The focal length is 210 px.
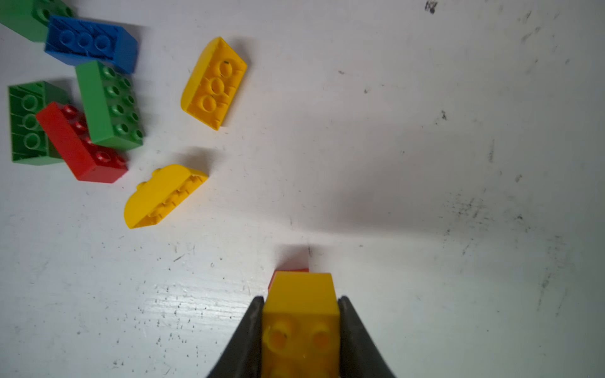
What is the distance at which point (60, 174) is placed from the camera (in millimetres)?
202

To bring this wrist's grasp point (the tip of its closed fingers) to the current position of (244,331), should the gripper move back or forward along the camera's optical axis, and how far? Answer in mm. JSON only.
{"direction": "back", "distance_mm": 22}

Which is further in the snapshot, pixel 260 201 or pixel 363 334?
pixel 260 201

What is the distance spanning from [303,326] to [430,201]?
17.5cm

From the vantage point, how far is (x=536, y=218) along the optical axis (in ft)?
0.646

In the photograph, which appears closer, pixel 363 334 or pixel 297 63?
pixel 363 334

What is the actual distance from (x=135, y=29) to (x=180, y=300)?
0.248m

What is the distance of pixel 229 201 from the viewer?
19.9 cm

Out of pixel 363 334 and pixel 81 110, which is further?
pixel 81 110

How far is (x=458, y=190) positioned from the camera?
199 millimetres

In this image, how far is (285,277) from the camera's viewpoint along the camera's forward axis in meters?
0.101

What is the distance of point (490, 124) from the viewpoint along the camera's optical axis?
20.2cm

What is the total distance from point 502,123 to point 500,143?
0.69 inches

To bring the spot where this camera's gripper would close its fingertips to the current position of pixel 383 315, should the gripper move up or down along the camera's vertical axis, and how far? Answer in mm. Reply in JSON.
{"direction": "down", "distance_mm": 59}

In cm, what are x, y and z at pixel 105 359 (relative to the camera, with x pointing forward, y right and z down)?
(19.2, -17.8, 14.7)

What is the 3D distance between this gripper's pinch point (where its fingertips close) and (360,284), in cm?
11.8

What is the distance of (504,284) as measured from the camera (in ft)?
0.635

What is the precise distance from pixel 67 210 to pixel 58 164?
0.141 ft

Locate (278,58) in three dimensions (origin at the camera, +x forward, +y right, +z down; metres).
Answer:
(0.207, -0.022, -0.117)

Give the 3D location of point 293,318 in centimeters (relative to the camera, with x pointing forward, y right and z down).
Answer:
(7.6, -0.3, 4.4)

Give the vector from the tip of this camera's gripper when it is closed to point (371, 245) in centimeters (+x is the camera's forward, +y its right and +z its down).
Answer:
(10.1, 6.4, 0.0)

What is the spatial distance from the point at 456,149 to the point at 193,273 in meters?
0.269

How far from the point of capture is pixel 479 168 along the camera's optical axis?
200 millimetres

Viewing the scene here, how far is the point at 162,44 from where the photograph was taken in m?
0.208

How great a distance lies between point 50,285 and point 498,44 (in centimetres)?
47.6
